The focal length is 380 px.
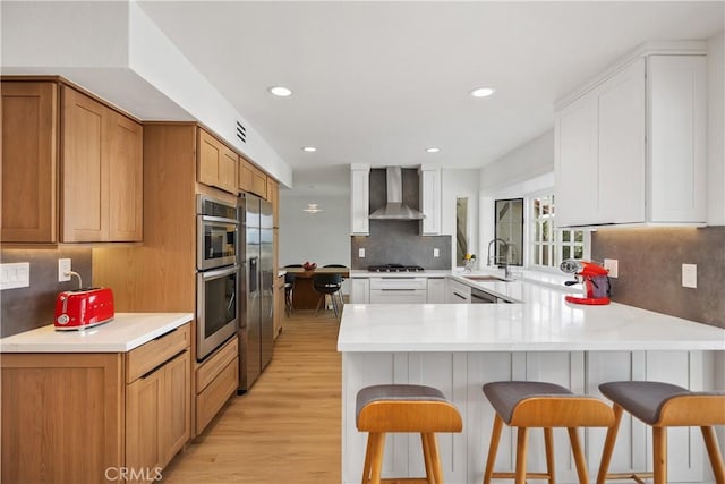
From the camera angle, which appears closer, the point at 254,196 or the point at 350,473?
the point at 350,473

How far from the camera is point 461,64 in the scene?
210 cm

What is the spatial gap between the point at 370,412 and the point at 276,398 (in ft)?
6.84

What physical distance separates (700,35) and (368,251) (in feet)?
13.3

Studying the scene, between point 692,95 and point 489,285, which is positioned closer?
point 692,95

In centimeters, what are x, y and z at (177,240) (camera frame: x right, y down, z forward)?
(-116, -1, 237)

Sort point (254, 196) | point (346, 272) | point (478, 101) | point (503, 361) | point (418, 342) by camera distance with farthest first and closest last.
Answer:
1. point (346, 272)
2. point (254, 196)
3. point (478, 101)
4. point (503, 361)
5. point (418, 342)

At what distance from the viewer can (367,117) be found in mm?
3049

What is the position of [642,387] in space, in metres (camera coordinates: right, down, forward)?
(1.21, 0.63, 1.64)

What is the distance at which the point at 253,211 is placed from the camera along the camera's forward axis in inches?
133

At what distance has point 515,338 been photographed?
162 centimetres

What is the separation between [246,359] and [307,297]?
3.73 meters

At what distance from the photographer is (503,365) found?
6.06 feet

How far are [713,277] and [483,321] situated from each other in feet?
3.63

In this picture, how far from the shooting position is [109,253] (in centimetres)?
236

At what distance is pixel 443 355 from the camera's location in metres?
1.84

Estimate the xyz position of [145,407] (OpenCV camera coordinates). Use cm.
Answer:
(-107, 82, 188)

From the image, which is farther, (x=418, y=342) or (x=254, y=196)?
(x=254, y=196)

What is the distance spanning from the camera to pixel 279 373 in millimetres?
3717

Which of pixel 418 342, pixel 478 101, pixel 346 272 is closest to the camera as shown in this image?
pixel 418 342

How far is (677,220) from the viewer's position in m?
1.86

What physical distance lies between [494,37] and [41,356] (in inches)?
101

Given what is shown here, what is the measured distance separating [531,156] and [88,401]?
13.0 ft
